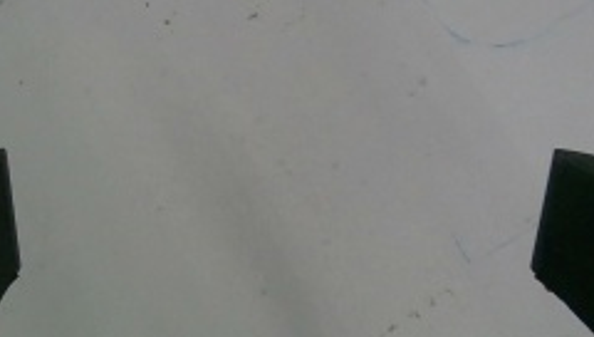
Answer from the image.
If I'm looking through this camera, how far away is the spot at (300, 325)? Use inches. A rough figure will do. Approximately 9 inches
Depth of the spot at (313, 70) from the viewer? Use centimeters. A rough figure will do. Approximately 26 centimeters
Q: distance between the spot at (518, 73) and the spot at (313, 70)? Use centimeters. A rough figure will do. Approximately 10 centimeters
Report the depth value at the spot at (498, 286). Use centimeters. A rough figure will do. Approximately 25 centimeters
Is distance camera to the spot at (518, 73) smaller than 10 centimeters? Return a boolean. False
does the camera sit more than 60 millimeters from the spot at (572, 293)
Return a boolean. True
